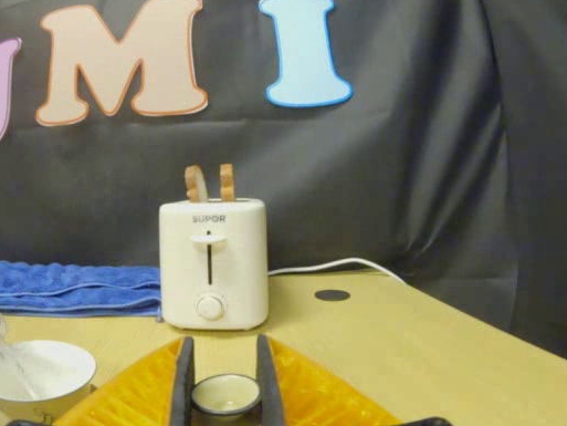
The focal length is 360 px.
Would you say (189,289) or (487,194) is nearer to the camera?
(189,289)

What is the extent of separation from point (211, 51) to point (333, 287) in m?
0.611

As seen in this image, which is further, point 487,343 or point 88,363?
point 487,343

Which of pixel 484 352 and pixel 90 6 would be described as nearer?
pixel 484 352

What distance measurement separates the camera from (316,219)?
742 mm

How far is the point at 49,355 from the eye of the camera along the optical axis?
0.207 meters

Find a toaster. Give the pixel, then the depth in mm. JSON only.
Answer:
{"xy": [213, 263], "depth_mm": 416}

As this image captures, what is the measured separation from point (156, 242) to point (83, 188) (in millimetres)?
220

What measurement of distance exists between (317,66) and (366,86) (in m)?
0.118

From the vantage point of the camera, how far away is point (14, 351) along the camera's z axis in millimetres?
198

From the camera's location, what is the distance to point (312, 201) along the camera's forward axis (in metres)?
0.735

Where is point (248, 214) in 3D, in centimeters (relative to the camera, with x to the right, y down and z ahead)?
(-4.2, 0.2, 42.0)

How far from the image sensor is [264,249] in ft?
1.433

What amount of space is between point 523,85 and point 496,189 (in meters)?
0.298

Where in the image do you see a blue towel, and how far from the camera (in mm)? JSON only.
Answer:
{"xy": [67, 286], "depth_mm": 478}

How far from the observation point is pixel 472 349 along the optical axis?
34.5 cm

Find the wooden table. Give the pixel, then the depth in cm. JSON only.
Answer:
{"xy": [460, 377], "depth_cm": 28.6}

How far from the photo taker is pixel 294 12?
2.294 ft

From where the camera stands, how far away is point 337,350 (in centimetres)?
38.0

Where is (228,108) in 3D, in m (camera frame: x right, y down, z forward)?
(-0.114, -0.251, 0.716)
